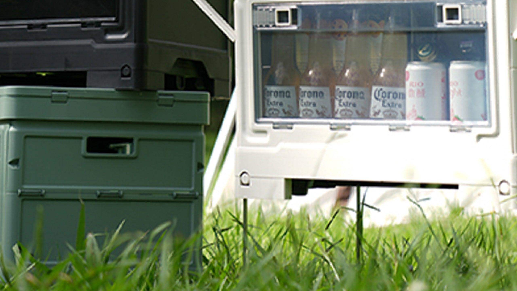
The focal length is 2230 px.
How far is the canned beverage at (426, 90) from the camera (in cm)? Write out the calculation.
Edge pixels: (426, 62), (426, 120)
Real size: about 12.0 cm
Size in the image = 120 - 62 = 58 px
Depth = focal length * real size / size in the image = 2230 * 12.0 / 58 = 461.4 cm
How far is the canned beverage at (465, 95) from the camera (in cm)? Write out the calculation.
Edge pixels: (467, 60), (468, 122)
Real size: about 12.4 cm
Size in the image = sqrt((468 - 467)^2 + (122 - 60)^2) = 62 px
Depth = focal length * real size / size in the image = 2230 * 12.4 / 62 = 446.0 cm
